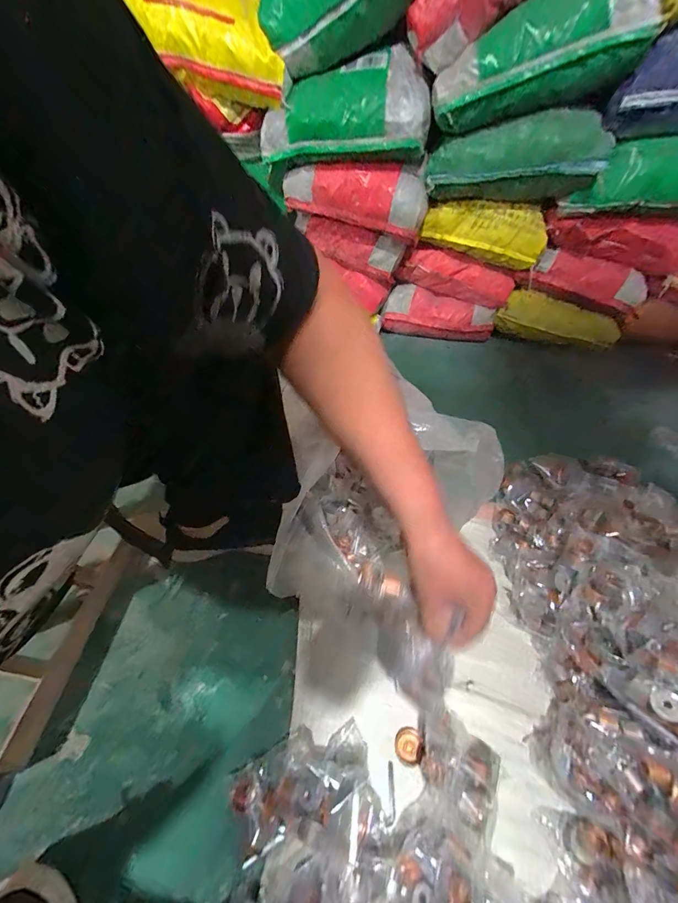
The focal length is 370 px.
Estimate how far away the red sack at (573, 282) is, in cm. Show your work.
Edges: (534, 265), (646, 300)
True size ≈ 31.6 cm
Size in the image = sqrt((646 - 534)^2 + (300 - 265)^2) = 117 px
Distance from the camera = focal length * true size / size in the image = 370 * 31.6 / 117 = 99.9 cm
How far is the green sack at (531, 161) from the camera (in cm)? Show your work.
Edges: (427, 191), (614, 137)
True size ≈ 40.1 cm
Size in the image = sqrt((614 - 427)^2 + (191 - 137)^2) = 195 px
Distance from the camera = focal length * true size / size in the image = 370 * 40.1 / 195 = 76.1 cm
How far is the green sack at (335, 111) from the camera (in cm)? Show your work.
Edges: (263, 120), (431, 118)
True size ≈ 35.6 cm
Size in the image = sqrt((431 - 263)^2 + (120 - 118)^2) = 168 px
Distance from the camera = focal length * true size / size in the image = 370 * 35.6 / 168 = 78.4 cm
